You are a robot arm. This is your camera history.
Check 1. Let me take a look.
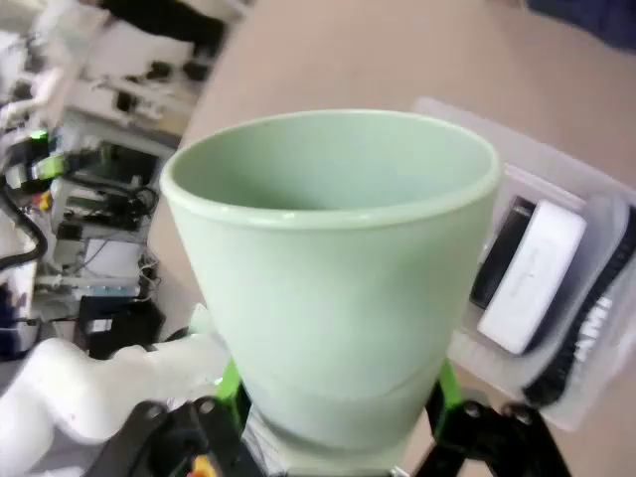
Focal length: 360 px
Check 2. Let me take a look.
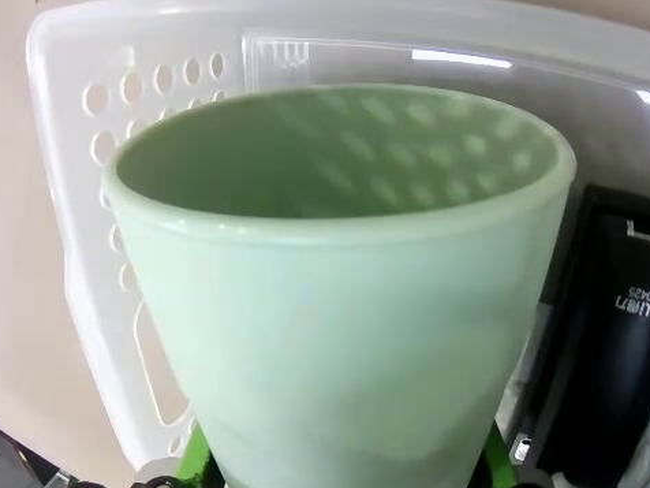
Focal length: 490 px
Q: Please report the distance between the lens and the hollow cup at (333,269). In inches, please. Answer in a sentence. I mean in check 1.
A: From where the picture was taken, the hollow cup at (333,269) is about 2.6 inches away.
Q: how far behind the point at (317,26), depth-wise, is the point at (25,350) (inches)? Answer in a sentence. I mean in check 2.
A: Depth-wise, the point at (25,350) exceeds the point at (317,26) by 6.8 inches.
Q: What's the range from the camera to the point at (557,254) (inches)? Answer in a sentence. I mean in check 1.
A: From the lens, the point at (557,254) is about 10.1 inches away.
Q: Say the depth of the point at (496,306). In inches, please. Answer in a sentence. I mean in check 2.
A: The estimated depth of the point at (496,306) from the camera is 2.8 inches.
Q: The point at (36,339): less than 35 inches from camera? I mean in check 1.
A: no
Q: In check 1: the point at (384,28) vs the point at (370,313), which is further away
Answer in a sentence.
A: Between the point at (384,28) and the point at (370,313), the one lying at greater depth is the point at (384,28).
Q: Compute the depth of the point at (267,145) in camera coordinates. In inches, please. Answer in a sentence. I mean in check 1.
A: The camera sees the point at (267,145) at a depth of 4.8 inches.
